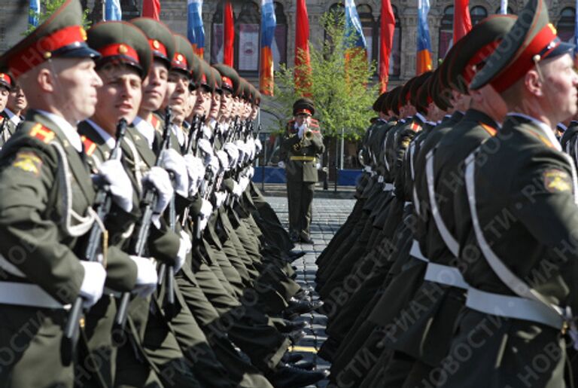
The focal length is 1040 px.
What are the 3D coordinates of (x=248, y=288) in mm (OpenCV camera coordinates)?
(-312, 728, 8047)

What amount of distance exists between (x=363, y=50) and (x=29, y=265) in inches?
1109

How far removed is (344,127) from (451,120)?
87.0 feet

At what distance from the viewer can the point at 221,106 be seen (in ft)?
31.7

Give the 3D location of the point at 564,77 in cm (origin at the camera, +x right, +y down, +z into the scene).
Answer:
(90, -38, 338)

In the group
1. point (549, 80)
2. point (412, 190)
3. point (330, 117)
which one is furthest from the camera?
point (330, 117)

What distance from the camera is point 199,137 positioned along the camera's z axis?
630cm

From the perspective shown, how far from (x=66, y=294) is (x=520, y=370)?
143 cm

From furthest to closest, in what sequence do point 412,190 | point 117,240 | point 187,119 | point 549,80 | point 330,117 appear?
point 330,117 → point 187,119 → point 412,190 → point 117,240 → point 549,80

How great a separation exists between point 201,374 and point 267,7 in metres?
23.9

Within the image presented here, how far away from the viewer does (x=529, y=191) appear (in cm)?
310

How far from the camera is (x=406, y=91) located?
37.5 feet

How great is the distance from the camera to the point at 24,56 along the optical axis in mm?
3561

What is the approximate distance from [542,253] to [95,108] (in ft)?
6.46

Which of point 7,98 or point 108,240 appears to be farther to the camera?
point 7,98

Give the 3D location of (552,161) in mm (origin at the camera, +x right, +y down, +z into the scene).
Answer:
(790, -97, 3123)

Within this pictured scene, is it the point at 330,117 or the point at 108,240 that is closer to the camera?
the point at 108,240

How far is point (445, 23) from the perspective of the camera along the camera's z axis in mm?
41406

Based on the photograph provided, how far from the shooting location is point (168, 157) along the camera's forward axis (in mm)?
4559

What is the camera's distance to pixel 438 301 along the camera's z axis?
161 inches

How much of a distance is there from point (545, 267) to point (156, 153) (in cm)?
221

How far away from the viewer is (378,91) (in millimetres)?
34812
